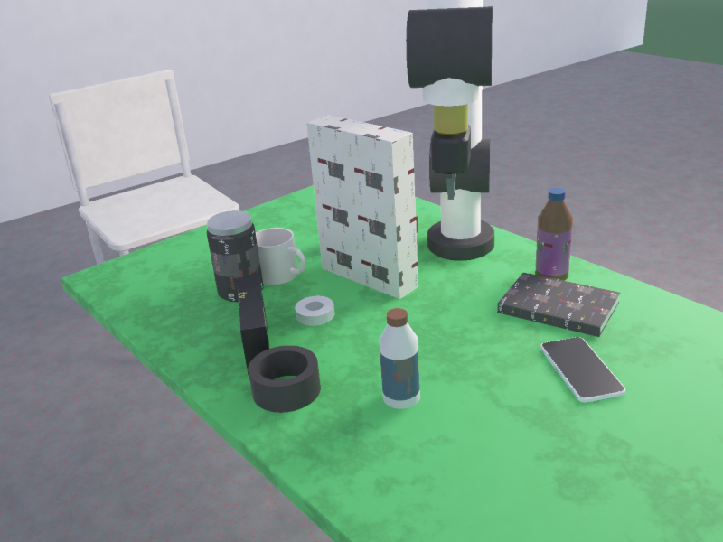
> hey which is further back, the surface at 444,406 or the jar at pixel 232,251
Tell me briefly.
That would be the jar at pixel 232,251.
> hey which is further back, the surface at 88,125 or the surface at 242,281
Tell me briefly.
That would be the surface at 88,125.
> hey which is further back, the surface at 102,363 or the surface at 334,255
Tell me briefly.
That would be the surface at 102,363.
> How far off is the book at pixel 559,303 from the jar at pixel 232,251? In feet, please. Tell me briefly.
Best guess: 1.9 feet.
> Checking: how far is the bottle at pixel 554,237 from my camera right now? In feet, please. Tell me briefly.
The bottle at pixel 554,237 sits about 4.4 feet away.
